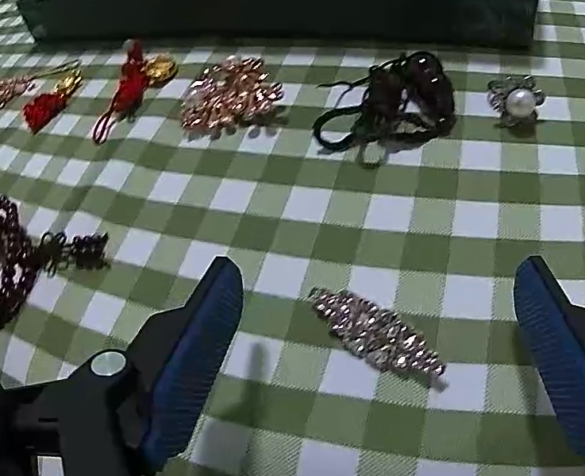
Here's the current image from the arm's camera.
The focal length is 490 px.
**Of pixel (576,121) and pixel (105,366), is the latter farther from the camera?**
no

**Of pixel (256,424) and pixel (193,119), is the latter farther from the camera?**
yes

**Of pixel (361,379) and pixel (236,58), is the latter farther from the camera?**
yes

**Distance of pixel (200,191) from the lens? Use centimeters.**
19 cm

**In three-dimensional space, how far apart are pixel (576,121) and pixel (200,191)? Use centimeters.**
15 cm

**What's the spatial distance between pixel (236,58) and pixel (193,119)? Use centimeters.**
4 cm

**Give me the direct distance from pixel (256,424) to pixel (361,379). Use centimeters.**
3 cm

